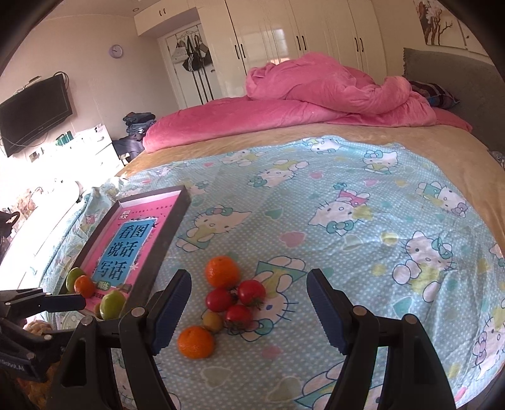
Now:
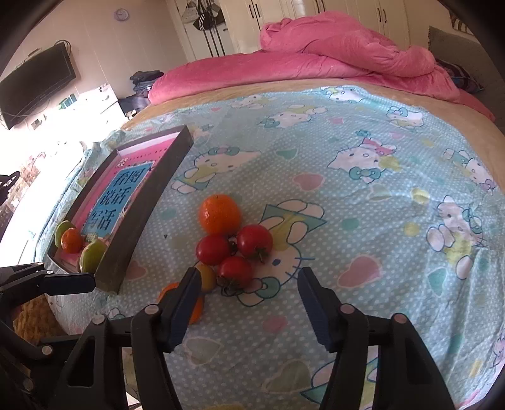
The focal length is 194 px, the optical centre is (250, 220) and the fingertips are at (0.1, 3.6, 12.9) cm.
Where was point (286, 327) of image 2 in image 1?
[280, 354]
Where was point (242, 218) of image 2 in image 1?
[240, 273]
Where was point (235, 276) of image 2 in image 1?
[238, 319]
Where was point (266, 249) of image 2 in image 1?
[261, 298]
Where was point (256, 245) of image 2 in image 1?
[253, 295]
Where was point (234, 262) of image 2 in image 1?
[236, 309]
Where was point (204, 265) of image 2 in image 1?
[212, 312]
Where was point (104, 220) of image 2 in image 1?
[115, 271]
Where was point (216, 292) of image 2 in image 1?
[223, 332]
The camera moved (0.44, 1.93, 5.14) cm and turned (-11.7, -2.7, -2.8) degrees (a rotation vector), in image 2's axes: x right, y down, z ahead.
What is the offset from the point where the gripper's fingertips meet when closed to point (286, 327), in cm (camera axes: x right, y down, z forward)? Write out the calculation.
Same point in image 1: (280, 354)
Lens distortion: too large to triangulate
Depth by eye ~ 12.3 cm
Right of the camera ~ 2.6 cm
Down from the camera ~ 7.7 cm
Offset = (right, down, depth) - fingertips = (2.6, 7.7, 12.3) - (0.1, 3.6, 12.9) = (2.5, 4.1, -0.6) cm
Is that point where the fingertips would close? no
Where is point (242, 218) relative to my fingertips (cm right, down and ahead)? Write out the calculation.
Same point in image 1: (240, 273)
Lens distortion: too large to triangulate
Depth by eye ~ 20.2 cm
Right of the camera = (x - centre x) * depth / focal length = (242 - 250) * 20.2 / 194 = -0.8 cm
Down from the camera = (y - centre y) * depth / focal length = (218 - 220) * 20.2 / 194 = -0.2 cm
Offset = (right, down, depth) - fingertips = (-0.8, -0.2, 20.2) - (0.1, 3.6, 12.9) = (-0.9, -3.8, 7.3) cm
Is that point where the fingertips would close? no
